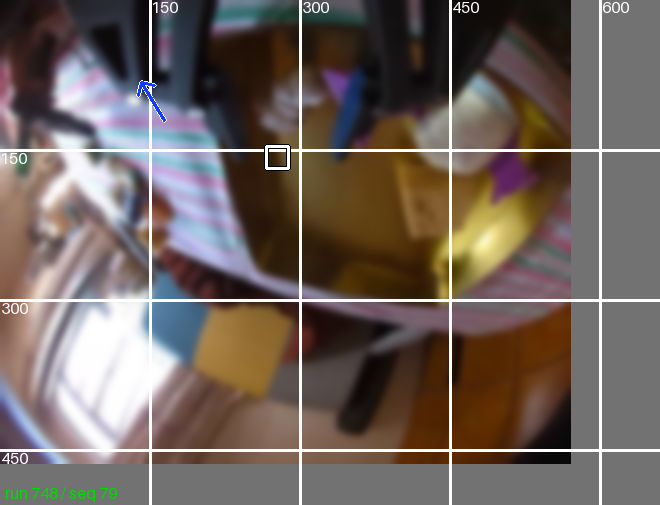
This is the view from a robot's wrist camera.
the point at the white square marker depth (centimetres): 20.8
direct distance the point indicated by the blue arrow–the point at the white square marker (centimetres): 16.1
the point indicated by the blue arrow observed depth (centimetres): 5.2
